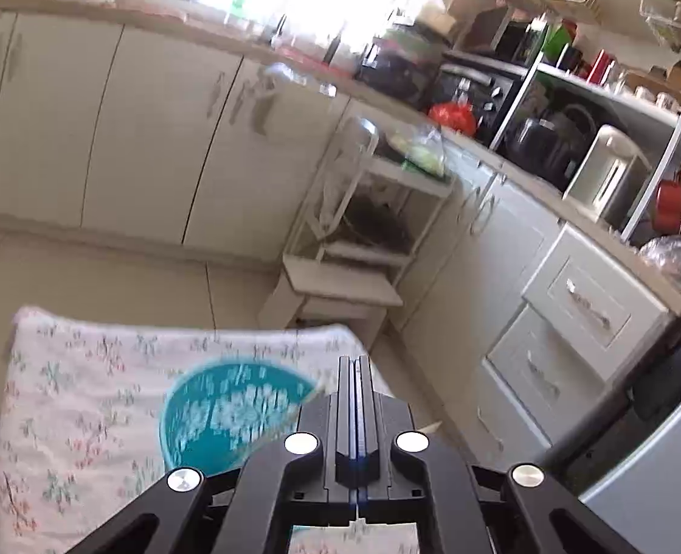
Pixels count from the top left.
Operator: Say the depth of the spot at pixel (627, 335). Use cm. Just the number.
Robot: 60.7
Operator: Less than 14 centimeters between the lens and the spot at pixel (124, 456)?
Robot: no
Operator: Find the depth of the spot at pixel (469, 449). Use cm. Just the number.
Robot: 99.6
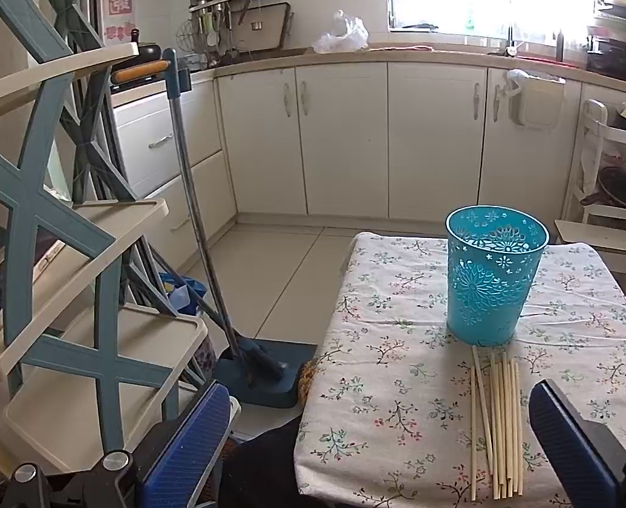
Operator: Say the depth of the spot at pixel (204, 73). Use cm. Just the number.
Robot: 140.2
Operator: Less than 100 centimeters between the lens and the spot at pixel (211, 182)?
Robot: no
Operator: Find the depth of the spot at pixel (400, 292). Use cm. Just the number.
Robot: 57.6
